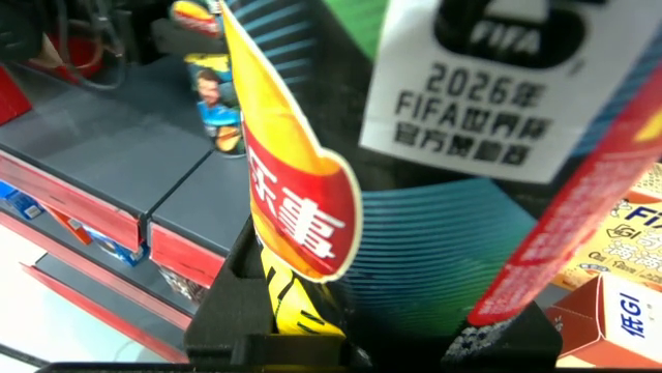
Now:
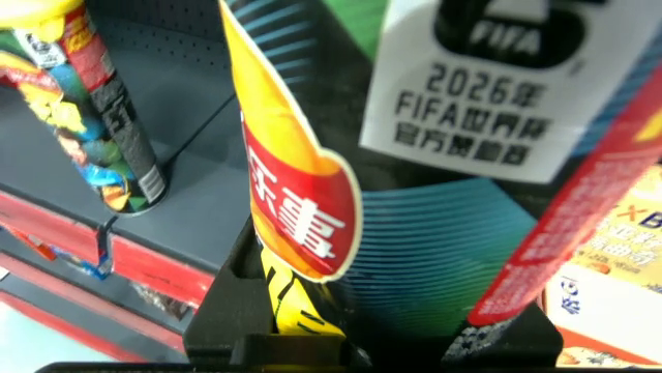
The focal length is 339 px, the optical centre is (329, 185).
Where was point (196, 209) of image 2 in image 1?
[232, 203]
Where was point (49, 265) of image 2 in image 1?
[84, 249]
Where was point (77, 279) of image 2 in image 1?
[109, 263]
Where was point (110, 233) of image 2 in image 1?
[150, 222]
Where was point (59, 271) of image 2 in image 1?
[94, 255]
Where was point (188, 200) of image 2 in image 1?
[225, 194]
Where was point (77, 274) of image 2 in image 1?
[110, 258]
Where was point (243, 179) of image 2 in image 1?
hidden
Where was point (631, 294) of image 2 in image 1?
out of view
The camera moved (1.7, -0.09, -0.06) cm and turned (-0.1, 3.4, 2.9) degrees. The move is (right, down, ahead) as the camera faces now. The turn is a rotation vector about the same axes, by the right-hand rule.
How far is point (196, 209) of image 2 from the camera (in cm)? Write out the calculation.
In image 1: (232, 203)
Lens distortion: small
Corrected for the turn = (232, 203) rotated by (0.1, -3.4, -2.9) degrees = (211, 208)
Shift in x = 211 − 196 = 15 px
Pixels from centre = 211 − 329 = -118 px
Depth = (focal length × move right − pixels from centre × move ahead) ÷ shift = (339 × 1.7 − (-118) × (-0.06)) ÷ 15 = (576.3 − 7.08) ÷ 15 = 569.22 ÷ 15 = 37.9 cm
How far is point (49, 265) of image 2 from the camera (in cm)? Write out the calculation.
In image 1: (84, 249)
Lens distortion: small
Corrected for the turn = (84, 249) rotated by (0.1, -3.4, -2.9) degrees = (56, 265)
Shift in x = 56 − 49 = 7 px, too small to triangulate
Estimated depth ≈ 74.2 cm
